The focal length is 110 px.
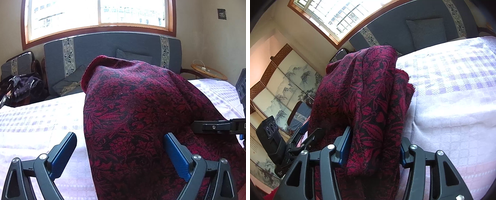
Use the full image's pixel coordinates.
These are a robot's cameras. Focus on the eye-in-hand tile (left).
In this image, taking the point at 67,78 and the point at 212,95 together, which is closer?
the point at 212,95

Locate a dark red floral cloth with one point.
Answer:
(137, 116)

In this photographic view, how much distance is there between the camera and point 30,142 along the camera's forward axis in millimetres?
159

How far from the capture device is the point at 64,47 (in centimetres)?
87.6

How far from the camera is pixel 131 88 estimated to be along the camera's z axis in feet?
0.415

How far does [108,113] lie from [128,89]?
0.036 meters

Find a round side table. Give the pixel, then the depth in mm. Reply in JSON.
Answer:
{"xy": [207, 71], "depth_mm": 993}

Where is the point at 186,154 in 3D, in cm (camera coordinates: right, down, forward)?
(5.3, 4.5, 7.3)

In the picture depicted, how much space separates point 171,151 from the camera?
0.092 m

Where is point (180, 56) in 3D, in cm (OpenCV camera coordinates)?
(69.6, -52.5, 114.6)

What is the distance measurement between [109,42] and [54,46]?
1.791 ft

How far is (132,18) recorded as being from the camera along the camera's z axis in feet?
3.800

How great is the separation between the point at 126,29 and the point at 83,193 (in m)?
1.318

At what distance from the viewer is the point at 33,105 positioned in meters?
0.276

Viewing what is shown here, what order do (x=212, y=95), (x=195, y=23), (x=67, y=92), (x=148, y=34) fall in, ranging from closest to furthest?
(x=212, y=95) < (x=67, y=92) < (x=148, y=34) < (x=195, y=23)

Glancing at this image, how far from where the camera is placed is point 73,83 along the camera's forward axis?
92.7 centimetres

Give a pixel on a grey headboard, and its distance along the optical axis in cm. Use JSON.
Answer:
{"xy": [112, 51], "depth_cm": 97.9}

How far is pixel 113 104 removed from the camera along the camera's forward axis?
11.8 cm

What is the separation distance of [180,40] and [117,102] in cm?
162.6

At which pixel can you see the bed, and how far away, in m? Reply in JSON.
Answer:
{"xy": [28, 124], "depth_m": 0.204}

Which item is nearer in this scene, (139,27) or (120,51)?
(120,51)
